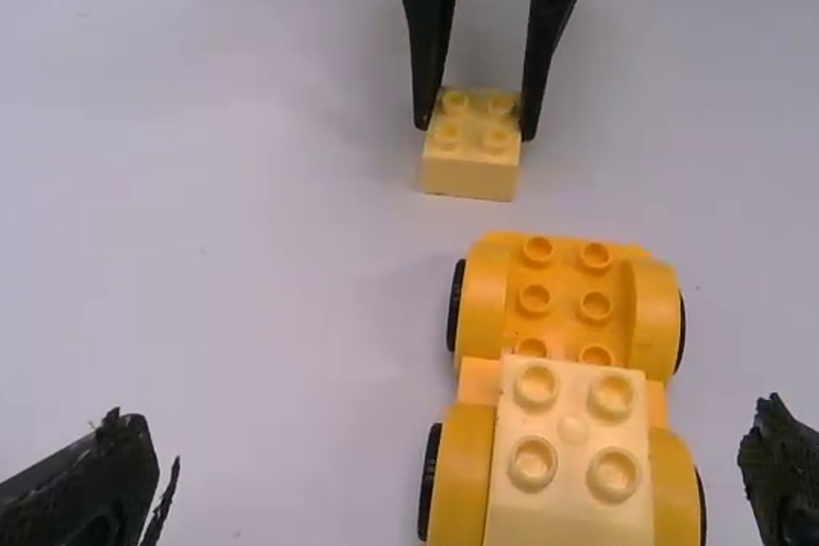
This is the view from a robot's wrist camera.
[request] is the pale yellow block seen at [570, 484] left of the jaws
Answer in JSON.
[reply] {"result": false}
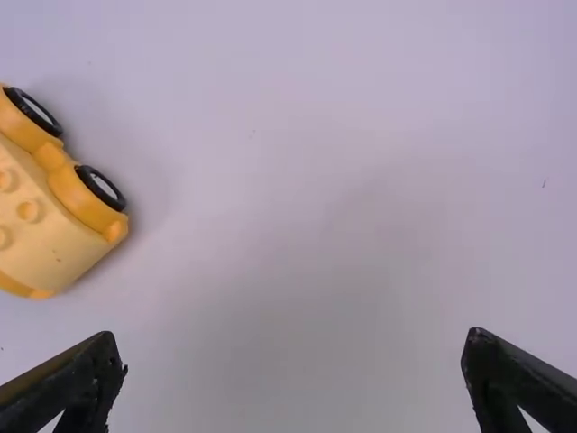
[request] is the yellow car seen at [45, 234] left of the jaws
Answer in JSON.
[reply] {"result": true}
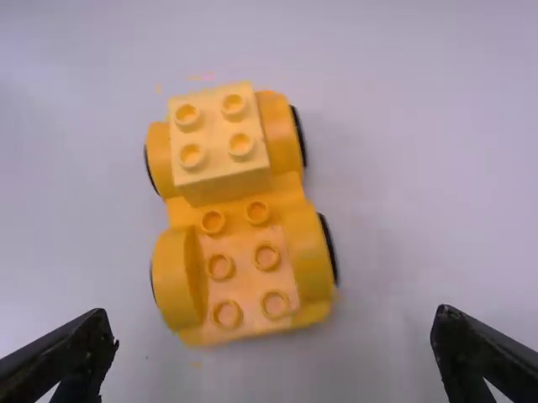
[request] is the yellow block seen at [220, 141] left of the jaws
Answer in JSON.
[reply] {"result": true}
